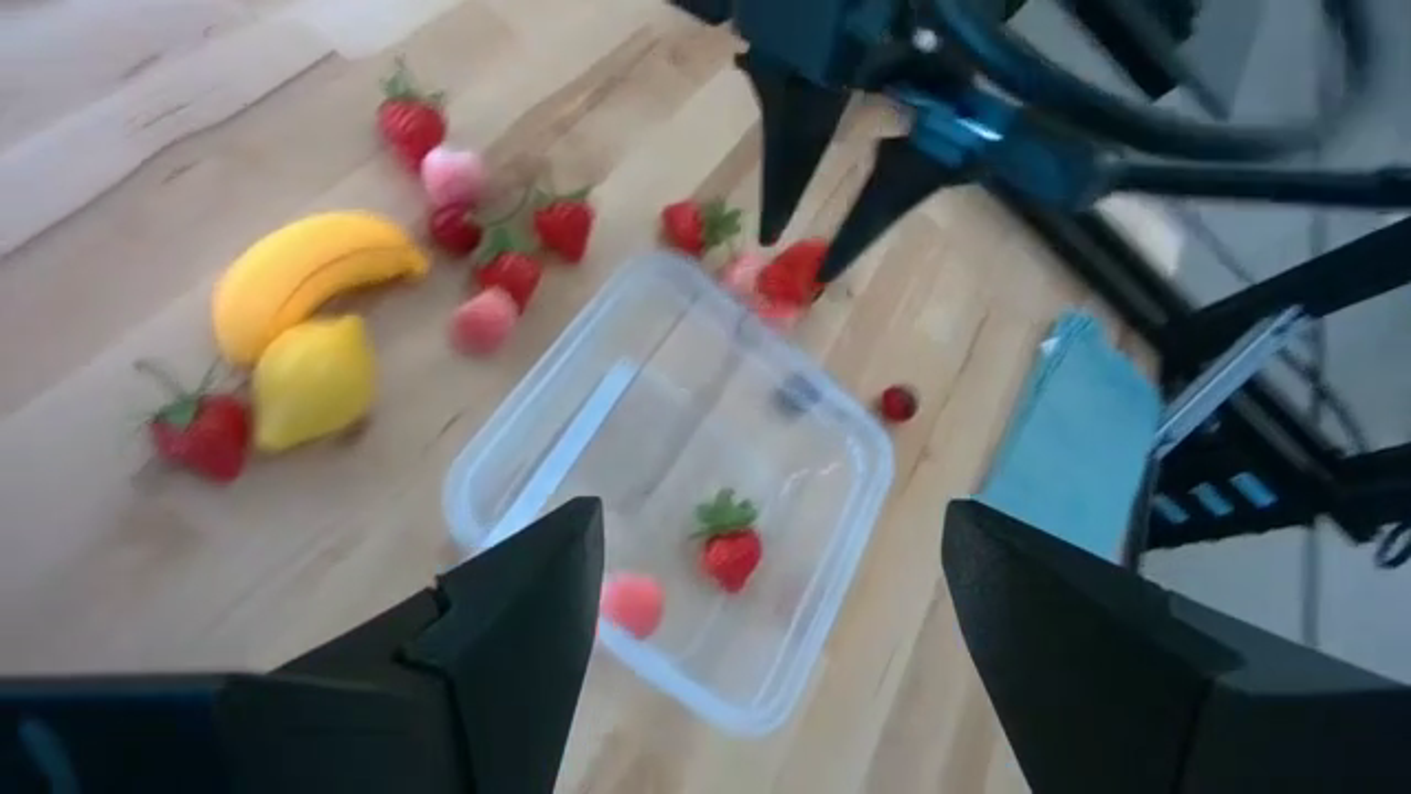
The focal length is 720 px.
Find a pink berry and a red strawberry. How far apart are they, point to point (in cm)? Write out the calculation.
Pink berry: at (488, 316), depth ≈ 33.9 cm
Red strawberry: at (199, 426), depth ≈ 26.9 cm
Gap across the image ≈ 10.2 cm
Depth gap = 33.9 − 26.9 = 7.0 cm
Straight-line distance = √(gap across the image² + depth gap²) = √(10.2² + 7.0²) = 12.4 cm
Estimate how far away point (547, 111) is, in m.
0.42
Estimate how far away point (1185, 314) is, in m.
0.64
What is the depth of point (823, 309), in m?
0.47
